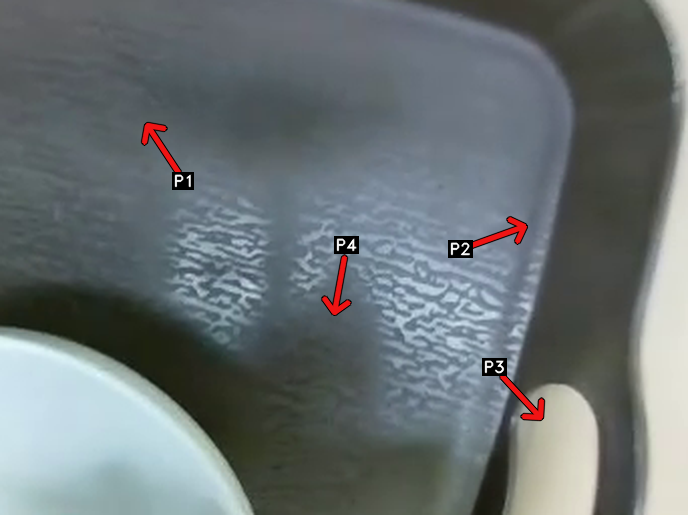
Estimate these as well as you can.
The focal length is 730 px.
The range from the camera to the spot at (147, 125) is 177 millimeters.
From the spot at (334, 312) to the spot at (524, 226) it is 53 millimeters.
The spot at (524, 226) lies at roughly 183 millimeters from the camera.
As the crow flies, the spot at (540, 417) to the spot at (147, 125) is 124 millimeters.
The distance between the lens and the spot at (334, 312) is 181 millimeters.
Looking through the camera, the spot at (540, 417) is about 181 millimeters away.
